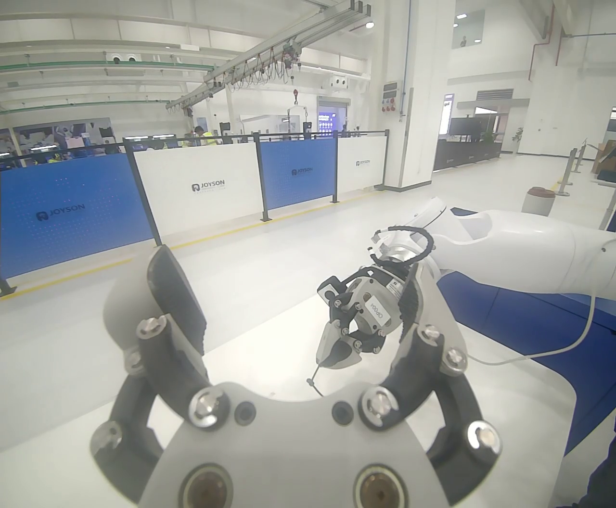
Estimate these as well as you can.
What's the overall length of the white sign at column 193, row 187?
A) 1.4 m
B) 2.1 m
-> A)
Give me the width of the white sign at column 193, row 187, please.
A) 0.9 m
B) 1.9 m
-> A)
